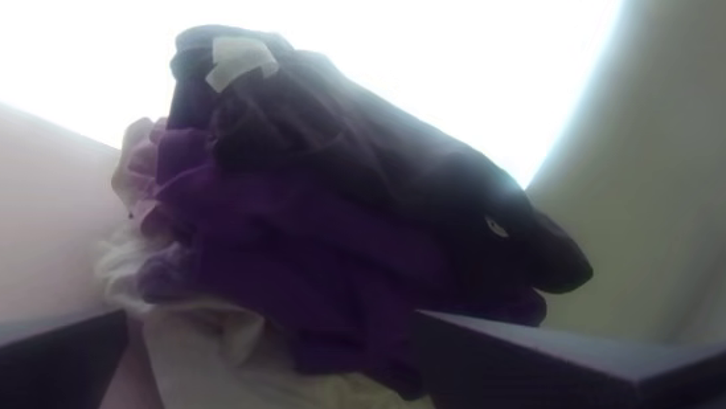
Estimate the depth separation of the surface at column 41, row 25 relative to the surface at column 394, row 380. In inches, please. 9.1
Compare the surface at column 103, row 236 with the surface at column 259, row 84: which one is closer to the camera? surface at column 259, row 84
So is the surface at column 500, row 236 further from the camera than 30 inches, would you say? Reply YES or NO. NO.
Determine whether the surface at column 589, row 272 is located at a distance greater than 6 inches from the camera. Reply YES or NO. YES.
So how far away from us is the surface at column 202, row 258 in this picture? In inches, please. 8.2
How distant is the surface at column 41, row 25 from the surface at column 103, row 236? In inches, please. 16.9
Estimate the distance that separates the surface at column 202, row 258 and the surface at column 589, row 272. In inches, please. 12.7
